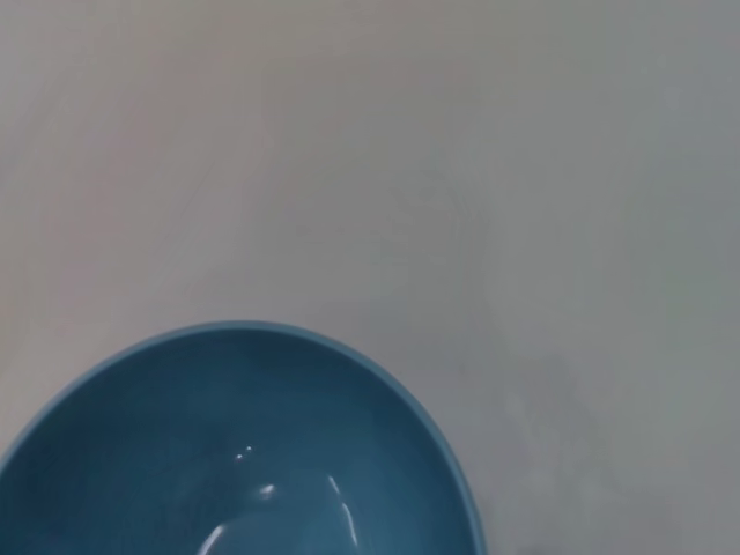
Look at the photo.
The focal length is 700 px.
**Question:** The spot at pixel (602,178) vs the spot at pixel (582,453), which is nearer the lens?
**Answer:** spot at pixel (582,453)

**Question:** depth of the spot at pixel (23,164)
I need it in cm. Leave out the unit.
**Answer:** 33.6

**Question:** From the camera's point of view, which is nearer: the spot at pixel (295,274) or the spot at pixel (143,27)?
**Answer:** spot at pixel (295,274)

